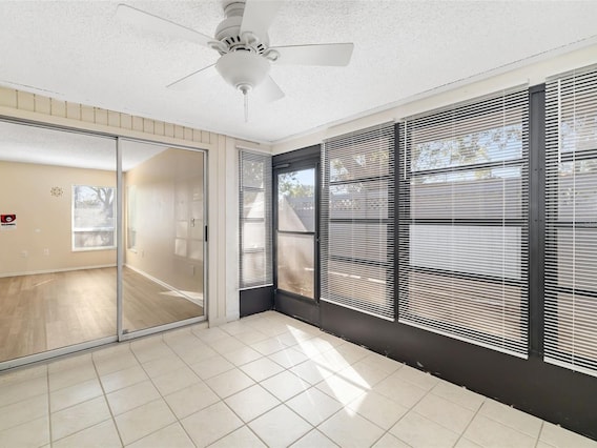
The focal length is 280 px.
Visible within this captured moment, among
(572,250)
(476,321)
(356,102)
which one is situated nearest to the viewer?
(572,250)

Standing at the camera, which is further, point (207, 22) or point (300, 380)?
point (300, 380)

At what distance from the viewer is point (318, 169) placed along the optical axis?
3695mm

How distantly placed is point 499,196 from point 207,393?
2781 mm

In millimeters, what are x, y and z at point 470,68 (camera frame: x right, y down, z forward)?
(1287, -1169, 2174)

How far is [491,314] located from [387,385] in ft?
3.32

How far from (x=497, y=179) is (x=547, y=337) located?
1.17 m

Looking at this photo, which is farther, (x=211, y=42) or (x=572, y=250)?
(x=572, y=250)

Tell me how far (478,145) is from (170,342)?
3636mm

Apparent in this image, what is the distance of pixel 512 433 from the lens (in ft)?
6.24

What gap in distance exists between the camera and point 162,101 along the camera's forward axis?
2679 millimetres

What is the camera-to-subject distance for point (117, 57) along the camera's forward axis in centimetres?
190

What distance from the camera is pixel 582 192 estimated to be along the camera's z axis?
1911 mm

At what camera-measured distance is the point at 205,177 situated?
3663 millimetres

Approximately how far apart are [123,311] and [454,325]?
3.52 meters

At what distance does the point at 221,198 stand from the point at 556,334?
11.4 feet

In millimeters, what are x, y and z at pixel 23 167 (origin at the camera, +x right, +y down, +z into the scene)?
(-2797, -571, 2708)

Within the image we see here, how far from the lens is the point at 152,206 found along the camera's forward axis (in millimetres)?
4822

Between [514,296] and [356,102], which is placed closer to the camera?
[514,296]

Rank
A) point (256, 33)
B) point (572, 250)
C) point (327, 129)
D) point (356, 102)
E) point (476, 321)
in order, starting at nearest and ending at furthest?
point (256, 33) → point (572, 250) → point (476, 321) → point (356, 102) → point (327, 129)

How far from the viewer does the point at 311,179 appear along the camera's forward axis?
12.5ft

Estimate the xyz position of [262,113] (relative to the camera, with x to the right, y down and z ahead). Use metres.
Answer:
(-0.40, -1.20, 3.01)

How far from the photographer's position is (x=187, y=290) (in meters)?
4.10
